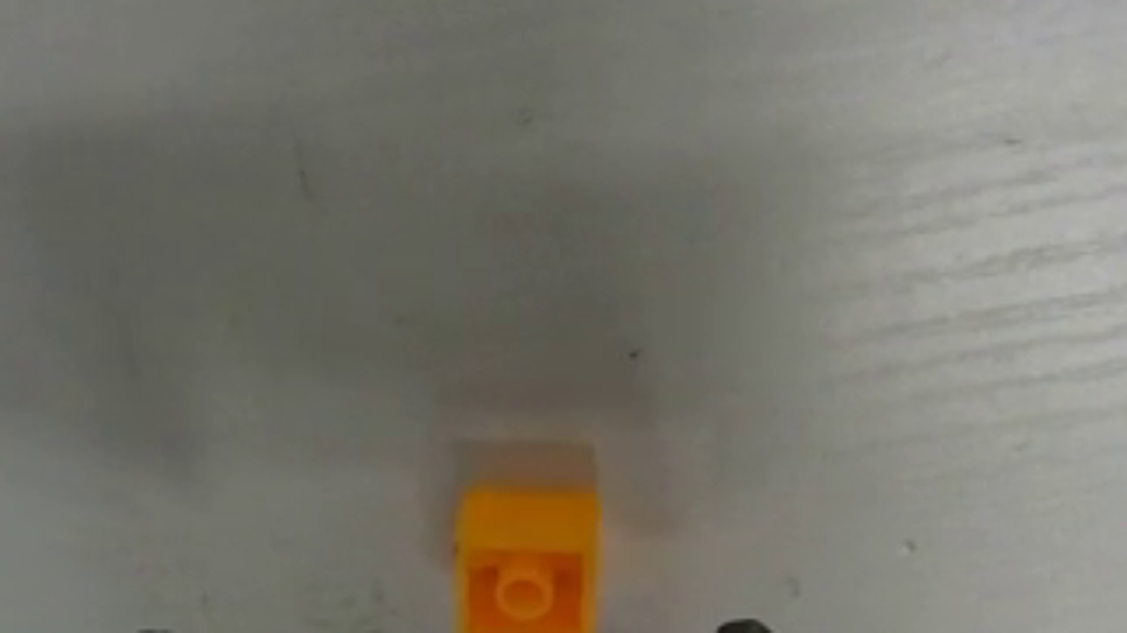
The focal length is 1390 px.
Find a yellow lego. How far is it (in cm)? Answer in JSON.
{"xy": [526, 536], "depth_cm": 15.6}
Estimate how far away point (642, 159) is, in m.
0.137
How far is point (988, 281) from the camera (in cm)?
14.2
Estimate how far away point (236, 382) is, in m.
0.155
